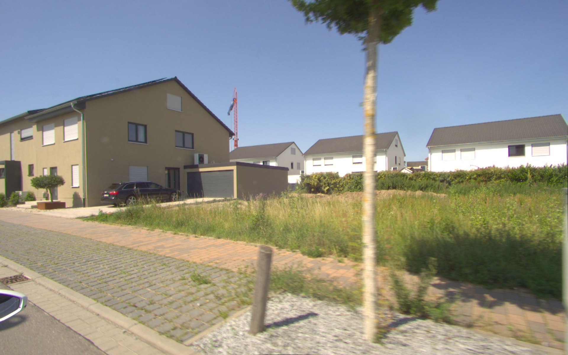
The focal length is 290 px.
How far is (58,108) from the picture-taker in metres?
18.1

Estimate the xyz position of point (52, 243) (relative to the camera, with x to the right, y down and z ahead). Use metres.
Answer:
(-5.94, 1.49, 7.45)

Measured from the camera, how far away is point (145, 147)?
68.5ft

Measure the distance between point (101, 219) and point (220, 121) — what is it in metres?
17.2

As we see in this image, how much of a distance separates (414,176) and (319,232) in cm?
2593

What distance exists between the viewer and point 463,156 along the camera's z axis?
37.4 m

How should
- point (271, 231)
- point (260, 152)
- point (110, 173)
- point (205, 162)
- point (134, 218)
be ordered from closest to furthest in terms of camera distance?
point (271, 231), point (134, 218), point (110, 173), point (205, 162), point (260, 152)

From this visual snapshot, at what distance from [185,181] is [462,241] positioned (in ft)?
70.3

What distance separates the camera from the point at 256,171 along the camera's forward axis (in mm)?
22891

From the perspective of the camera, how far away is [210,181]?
22.4 meters

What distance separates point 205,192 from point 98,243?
1542 centimetres

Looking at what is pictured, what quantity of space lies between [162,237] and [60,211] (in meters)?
11.0

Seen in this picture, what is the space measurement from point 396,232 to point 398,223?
60.4 inches

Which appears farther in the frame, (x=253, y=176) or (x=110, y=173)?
(x=253, y=176)

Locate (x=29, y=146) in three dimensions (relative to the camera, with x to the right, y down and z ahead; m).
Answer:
(-19.28, -2.66, 21.97)

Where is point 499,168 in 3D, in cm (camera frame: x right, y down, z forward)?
(2097, -134, 2834)

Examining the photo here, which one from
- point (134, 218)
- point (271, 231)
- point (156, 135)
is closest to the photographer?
point (271, 231)

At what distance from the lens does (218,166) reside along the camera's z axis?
861 inches

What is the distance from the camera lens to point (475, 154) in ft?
120

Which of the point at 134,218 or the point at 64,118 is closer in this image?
the point at 134,218

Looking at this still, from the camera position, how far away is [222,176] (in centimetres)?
2175

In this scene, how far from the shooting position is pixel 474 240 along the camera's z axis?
5255mm
